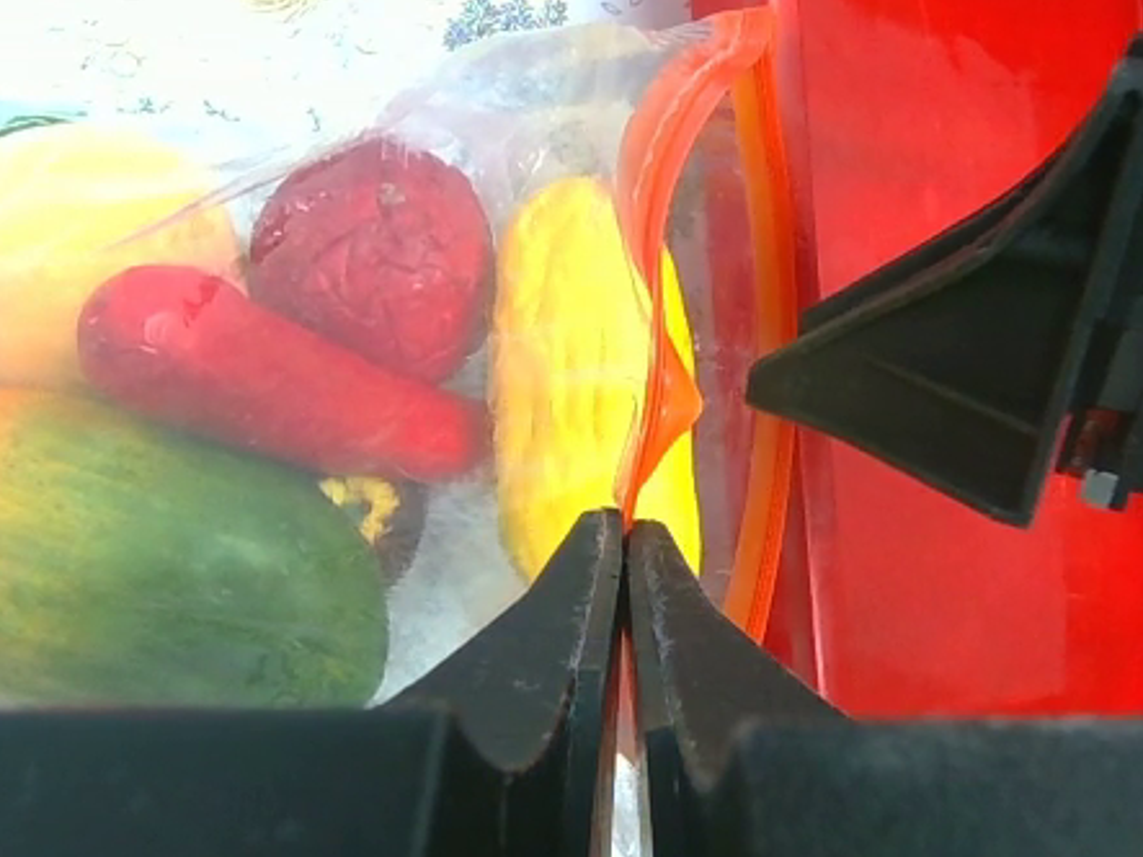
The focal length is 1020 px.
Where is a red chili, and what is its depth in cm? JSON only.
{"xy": [256, 373], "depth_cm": 23.0}
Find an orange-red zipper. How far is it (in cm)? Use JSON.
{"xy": [770, 205], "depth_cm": 31.3}
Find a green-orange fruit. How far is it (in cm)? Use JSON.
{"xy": [86, 551], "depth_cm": 22.0}
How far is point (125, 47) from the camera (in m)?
0.30
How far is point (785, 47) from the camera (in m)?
0.31
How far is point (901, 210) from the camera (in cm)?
42.3
